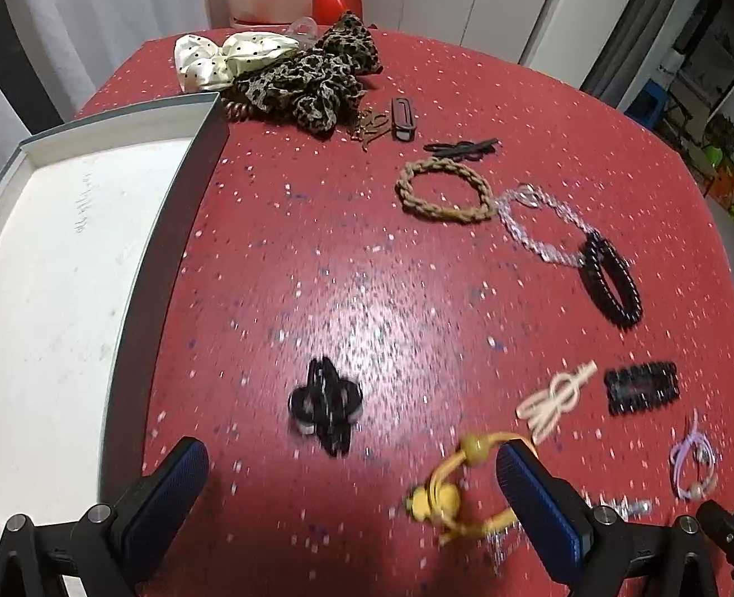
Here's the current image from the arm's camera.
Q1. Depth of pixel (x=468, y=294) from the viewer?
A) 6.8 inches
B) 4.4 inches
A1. A

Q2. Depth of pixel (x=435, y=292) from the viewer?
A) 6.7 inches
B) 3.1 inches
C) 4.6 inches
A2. A

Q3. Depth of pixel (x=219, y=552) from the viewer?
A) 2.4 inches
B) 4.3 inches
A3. B

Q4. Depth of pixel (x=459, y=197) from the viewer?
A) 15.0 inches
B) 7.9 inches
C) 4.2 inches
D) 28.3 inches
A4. B

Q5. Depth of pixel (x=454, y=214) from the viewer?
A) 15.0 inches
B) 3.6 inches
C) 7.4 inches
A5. C

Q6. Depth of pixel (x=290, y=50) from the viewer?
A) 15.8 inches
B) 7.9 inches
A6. B

